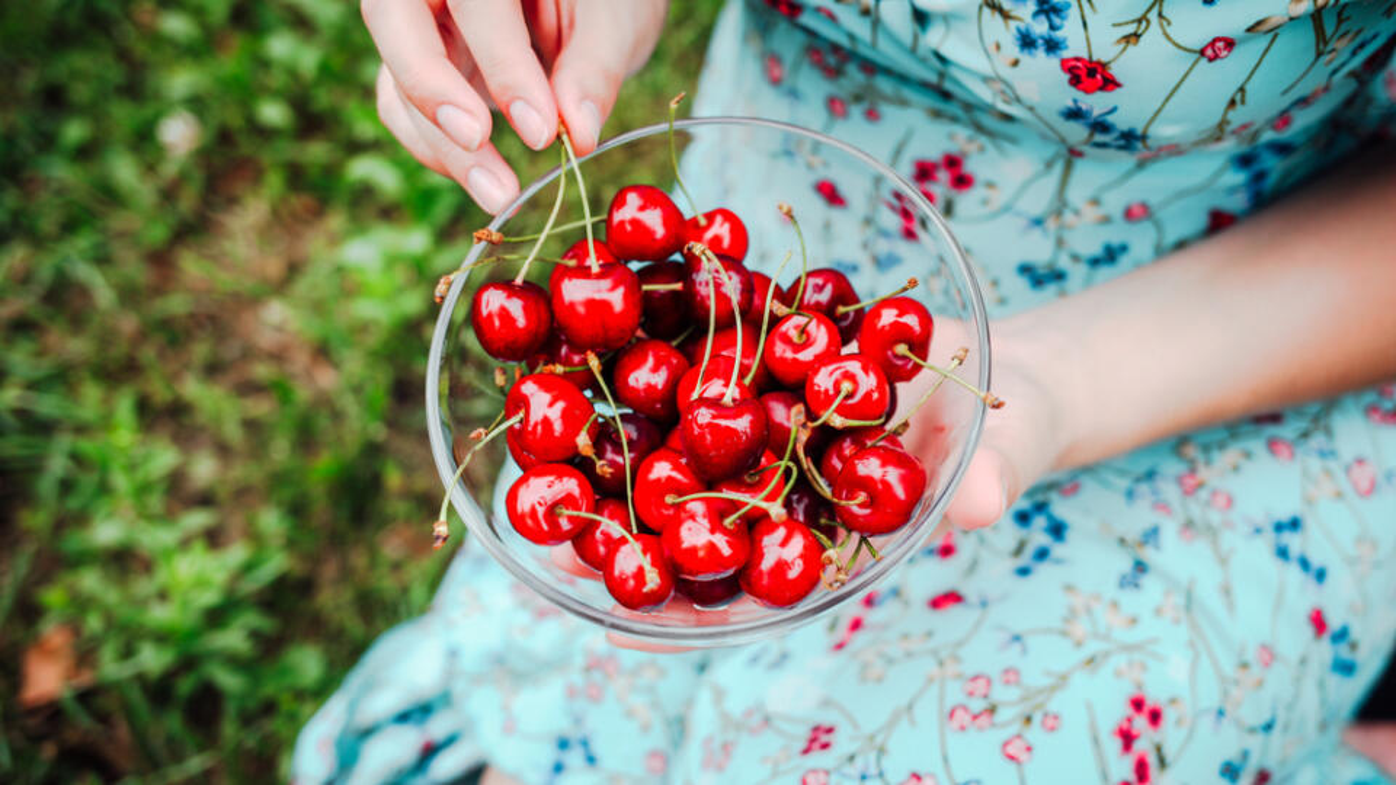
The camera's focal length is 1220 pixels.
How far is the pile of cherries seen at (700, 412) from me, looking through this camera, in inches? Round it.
About 12 inches
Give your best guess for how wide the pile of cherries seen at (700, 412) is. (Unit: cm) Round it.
About 13 centimetres
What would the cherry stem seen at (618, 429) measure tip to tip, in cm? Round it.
About 5 centimetres
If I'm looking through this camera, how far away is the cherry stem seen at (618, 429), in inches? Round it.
About 13 inches
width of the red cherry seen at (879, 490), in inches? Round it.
About 1 inch
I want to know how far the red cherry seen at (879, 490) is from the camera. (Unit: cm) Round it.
About 32 centimetres
